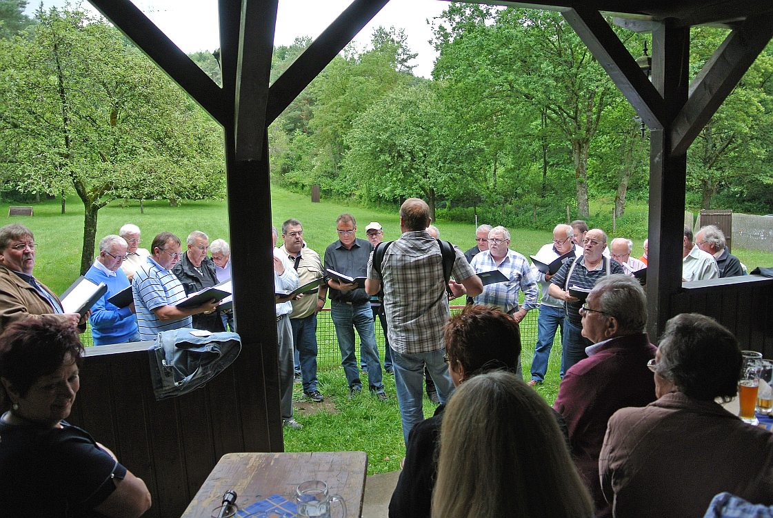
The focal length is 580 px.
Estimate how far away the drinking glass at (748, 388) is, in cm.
224.8
